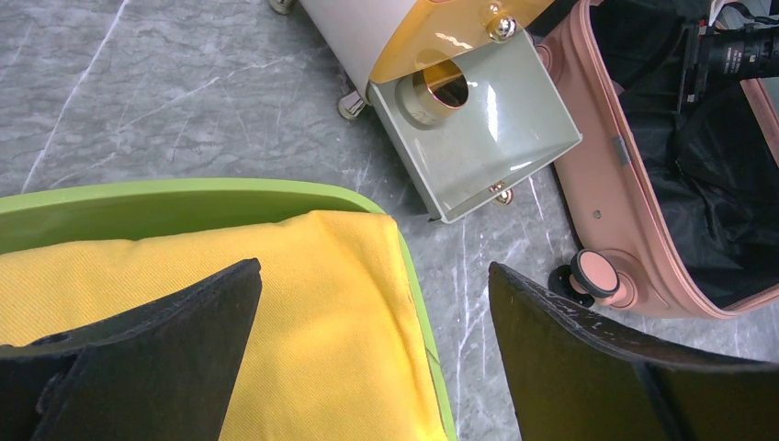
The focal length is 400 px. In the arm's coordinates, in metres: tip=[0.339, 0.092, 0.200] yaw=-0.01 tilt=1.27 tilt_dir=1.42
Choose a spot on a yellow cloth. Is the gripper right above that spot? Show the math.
Yellow cloth: at (333, 383)
Going straight down, the gripper lands at: (303, 307)
Gap right in the image ≈ 0.021 m
Gap up in the image ≈ -0.044 m
Image right, in the arm's axes = (cos(yaw), sin(yaw)) = (cos(-0.01), sin(-0.01)) = (1.000, -0.010)
Image up, in the arm's axes = (-sin(yaw), cos(yaw)) = (0.010, 1.000)
Move = gap right × image right + gap up × image up = 0.021 × (1.000, -0.010) + (-0.044) × (0.010, 1.000) = (0.021, -0.044) m
New position = tip + move = (0.339, 0.092) + (0.021, -0.044) = (0.360, 0.048) m
Length of the move = √(0.021² + (-0.044)²) = 0.049 m
Lined up (within 0.02 m)? 0.049 ≥ 0.02, so no
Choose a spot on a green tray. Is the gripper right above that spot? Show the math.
Green tray: at (147, 209)
Going straight down, the gripper lands at: (303, 307)
Gap right in the image ≈ -0.094 m
Gap up in the image ≈ 0.049 m
Image right, in the arm's axes = (cos(yaw), sin(yaw)) = (cos(-0.01), sin(-0.01)) = (1.000, -0.010)
Image up, in the arm's axes = (-sin(yaw), cos(yaw)) = (0.010, 1.000)
Move = gap right × image right + gap up × image up = -0.094 × (1.000, -0.010) + 0.049 × (0.010, 1.000) = (-0.094, 0.050) m
New position = tip + move = (0.339, 0.092) + (-0.094, 0.050) = (0.245, 0.142) m
Length of the move = √((-0.094)² + 0.050²) = 0.106 m
Lined up (within 0.02 m)? 0.106 ≥ 0.02, so no
